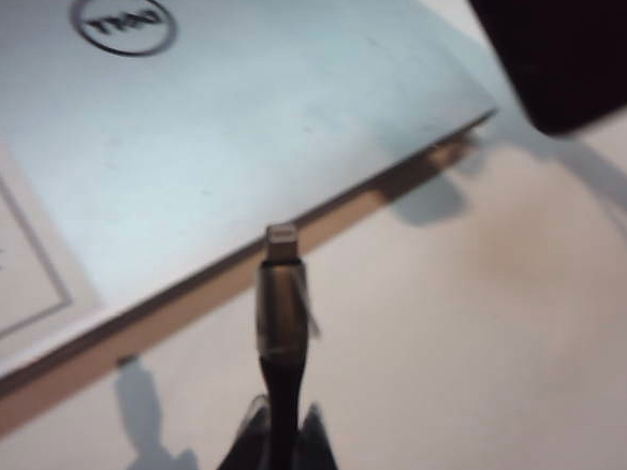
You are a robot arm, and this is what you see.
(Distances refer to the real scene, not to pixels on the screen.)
Please compute the straight-line distance between pixel (536, 338) and pixel (499, 463).
Answer: 6.4 centimeters.
Please compute the straight-line distance between pixel (397, 295) and pixel (147, 147).
Answer: 11.9 centimeters.
Please compute the straight-line distance between pixel (544, 290) and pixel (114, 307).
Answer: 20.2 centimeters.
whats closer to the camera pixel (544, 290) or pixel (147, 147)
Answer: Pixel (147, 147).
Compare the depth of pixel (499, 463) and pixel (114, 307); which is closer to the camera?
Answer: Pixel (114, 307).
